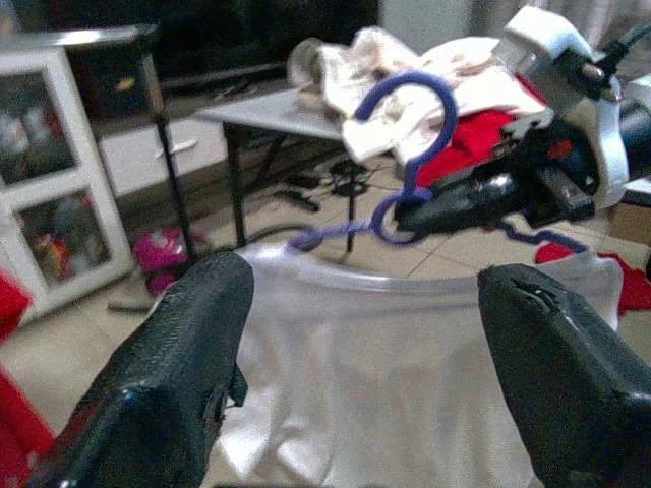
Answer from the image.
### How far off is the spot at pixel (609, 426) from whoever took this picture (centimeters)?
Roughly 5.9 cm.

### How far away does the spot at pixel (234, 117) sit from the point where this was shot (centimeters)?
Roughly 95.4 cm.

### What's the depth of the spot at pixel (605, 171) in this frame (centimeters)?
Roughly 21.4 cm.

